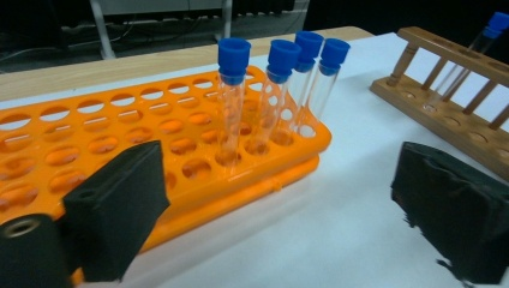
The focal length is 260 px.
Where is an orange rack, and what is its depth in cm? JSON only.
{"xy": [64, 135], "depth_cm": 17.0}
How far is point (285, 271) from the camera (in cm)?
17.1
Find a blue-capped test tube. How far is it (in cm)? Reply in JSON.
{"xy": [234, 46], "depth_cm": 12.5}
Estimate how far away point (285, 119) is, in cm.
17.9
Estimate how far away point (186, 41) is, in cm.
181.4
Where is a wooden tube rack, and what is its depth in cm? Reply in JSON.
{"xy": [475, 135], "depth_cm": 29.2}
